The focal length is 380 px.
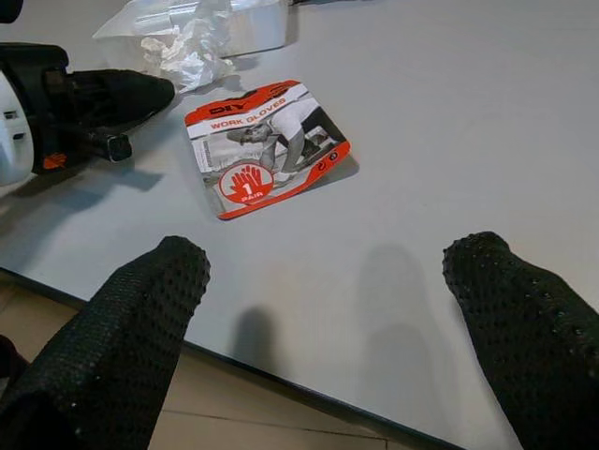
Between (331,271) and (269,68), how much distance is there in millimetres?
182

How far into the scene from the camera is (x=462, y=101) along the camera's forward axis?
206 millimetres

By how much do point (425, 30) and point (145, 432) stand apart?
0.293 meters

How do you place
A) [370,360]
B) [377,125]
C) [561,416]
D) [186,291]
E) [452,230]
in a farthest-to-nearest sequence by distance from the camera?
[377,125] → [452,230] → [370,360] → [186,291] → [561,416]

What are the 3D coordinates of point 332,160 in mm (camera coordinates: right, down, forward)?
(15, -28, 173)

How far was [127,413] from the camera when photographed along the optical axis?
63 millimetres

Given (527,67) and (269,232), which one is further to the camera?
(527,67)

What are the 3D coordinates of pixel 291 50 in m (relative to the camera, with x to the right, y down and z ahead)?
(-0.006, -0.130, 0.283)

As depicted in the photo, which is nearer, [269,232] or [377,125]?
[269,232]

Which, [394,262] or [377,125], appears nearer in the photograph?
[394,262]

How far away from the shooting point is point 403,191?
0.554 ft

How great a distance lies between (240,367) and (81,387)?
8.2cm

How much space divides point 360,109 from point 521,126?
3.28 inches

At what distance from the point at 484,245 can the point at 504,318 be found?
0.060ft

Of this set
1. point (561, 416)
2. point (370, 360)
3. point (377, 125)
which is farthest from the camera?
point (377, 125)

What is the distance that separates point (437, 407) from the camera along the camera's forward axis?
10.9 cm

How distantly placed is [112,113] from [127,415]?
189mm

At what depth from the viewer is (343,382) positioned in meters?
0.118

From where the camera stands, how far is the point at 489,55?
0.233 metres

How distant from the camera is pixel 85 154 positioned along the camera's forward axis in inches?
7.96

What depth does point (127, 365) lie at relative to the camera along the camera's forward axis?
0.206 ft

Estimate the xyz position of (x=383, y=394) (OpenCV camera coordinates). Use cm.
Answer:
(2.5, 5.3, 11.4)

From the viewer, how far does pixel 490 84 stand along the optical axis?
0.696 feet
